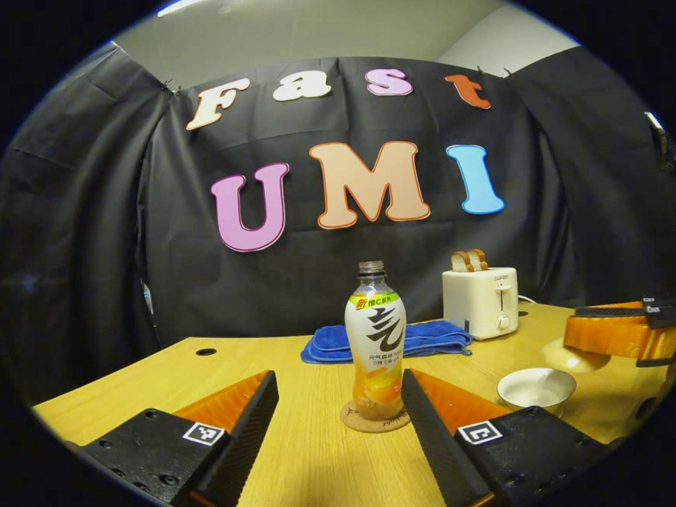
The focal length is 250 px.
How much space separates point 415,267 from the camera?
702 millimetres

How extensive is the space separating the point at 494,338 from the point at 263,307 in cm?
62.3

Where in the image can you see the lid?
(567,359)

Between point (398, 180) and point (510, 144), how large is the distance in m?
0.56

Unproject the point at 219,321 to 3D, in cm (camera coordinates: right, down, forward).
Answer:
(-37.2, 23.6, 67.5)

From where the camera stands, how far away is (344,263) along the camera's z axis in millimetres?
703

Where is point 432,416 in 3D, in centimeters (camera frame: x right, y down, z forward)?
(4.1, 8.1, 7.9)

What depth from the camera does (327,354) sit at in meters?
0.43

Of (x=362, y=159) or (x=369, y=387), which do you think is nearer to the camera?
(x=369, y=387)

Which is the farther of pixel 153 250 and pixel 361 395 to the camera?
pixel 153 250

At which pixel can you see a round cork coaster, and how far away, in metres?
(374, 420), 0.207 metres

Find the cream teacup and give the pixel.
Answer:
(536, 386)

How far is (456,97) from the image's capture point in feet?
2.61

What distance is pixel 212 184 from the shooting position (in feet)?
2.46

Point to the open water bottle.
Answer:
(376, 339)

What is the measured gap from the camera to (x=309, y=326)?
2.268ft

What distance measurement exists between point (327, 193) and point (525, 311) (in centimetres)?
73.0

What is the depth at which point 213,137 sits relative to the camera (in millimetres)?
762

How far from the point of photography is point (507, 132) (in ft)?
2.39

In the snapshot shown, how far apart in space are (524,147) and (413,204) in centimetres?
61.5
